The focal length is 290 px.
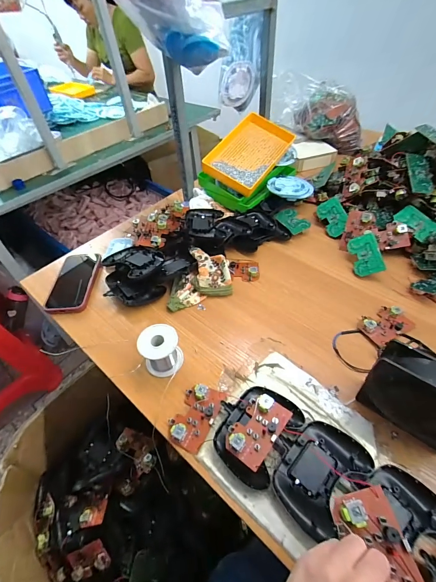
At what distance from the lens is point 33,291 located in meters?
0.647

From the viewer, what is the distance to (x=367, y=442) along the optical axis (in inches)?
15.84

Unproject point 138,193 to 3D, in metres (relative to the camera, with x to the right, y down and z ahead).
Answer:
(-0.444, -0.541, 1.639)

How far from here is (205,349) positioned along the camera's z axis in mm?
517

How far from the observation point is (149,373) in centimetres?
49.1

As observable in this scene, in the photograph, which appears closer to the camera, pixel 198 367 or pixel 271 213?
pixel 198 367

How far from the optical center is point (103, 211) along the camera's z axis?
4.878 ft

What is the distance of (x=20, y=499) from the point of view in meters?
0.655

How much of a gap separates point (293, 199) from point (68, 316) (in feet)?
1.970

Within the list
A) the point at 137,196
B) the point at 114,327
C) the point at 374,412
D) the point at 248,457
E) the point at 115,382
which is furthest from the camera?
the point at 137,196

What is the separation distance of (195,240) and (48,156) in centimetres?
74.1

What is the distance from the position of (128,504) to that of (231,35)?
3.592 ft

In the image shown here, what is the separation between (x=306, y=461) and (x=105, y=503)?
474 mm

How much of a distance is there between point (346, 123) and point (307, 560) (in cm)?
105.0

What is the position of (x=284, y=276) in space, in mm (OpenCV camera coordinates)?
(144, -31, 640)

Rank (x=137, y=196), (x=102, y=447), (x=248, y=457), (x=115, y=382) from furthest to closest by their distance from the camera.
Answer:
(x=137, y=196), (x=102, y=447), (x=115, y=382), (x=248, y=457)

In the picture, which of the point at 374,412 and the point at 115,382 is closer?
the point at 374,412

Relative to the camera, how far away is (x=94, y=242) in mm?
740

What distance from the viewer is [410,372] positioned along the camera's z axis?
1.126ft

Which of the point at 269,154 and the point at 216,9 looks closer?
the point at 216,9

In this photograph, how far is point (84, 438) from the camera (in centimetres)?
74.3

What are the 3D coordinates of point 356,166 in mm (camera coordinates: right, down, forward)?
(336, -301, 714)

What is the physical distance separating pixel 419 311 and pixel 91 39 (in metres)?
2.229
